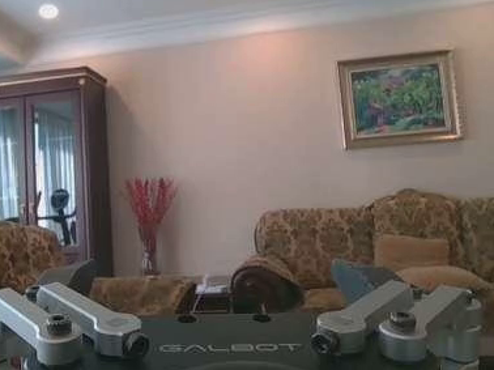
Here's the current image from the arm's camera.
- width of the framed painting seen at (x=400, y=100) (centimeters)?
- 76.7 cm
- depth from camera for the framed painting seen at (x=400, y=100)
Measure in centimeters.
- 360.0 cm
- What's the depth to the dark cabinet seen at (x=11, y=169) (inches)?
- 148.7 in
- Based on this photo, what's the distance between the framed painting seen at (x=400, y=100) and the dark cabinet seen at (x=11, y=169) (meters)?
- 2.839 m
